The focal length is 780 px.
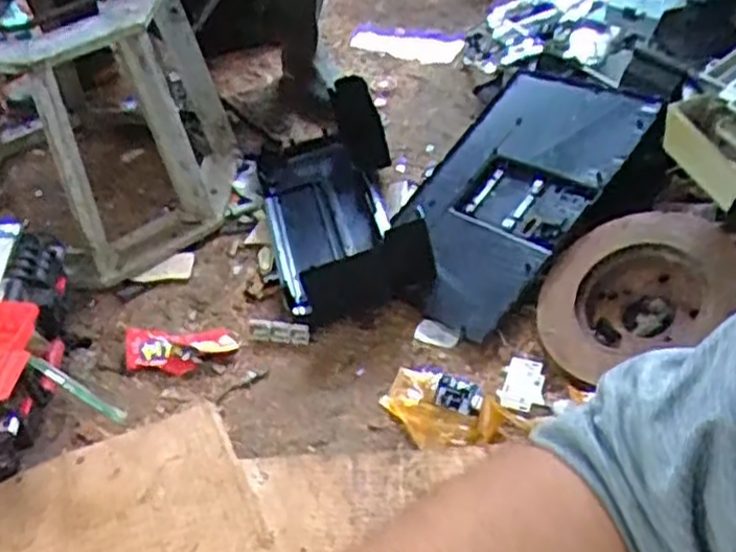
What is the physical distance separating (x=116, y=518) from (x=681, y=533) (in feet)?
2.417

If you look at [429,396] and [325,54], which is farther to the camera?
[325,54]

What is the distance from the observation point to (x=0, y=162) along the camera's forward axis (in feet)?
4.246

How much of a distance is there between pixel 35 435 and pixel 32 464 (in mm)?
74

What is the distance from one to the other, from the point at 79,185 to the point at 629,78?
2.468 ft

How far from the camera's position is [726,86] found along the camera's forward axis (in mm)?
937

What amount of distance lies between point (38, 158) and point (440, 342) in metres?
0.771

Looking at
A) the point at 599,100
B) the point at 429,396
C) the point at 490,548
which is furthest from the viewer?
the point at 599,100

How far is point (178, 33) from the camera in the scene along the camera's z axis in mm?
1139

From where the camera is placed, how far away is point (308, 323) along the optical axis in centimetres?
105.2

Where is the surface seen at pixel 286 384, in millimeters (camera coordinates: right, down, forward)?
(-105, 139, 999)

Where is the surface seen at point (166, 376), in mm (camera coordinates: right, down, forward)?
(-270, 136, 1032)

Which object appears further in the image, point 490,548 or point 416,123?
point 416,123

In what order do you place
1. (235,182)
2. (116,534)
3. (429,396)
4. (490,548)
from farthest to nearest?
(235,182)
(429,396)
(116,534)
(490,548)

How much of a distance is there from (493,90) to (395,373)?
51.2cm

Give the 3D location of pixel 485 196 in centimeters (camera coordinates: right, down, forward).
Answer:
(16.6, -11.3, 111.6)

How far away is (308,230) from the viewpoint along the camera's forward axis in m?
1.165

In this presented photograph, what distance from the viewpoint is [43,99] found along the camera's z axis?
3.201 ft

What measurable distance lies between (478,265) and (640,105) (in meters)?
0.296

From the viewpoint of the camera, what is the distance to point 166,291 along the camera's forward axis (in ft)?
3.633

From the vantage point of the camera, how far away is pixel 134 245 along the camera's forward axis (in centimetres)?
110.5

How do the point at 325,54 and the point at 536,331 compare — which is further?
the point at 325,54

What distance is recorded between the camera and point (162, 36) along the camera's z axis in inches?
45.06
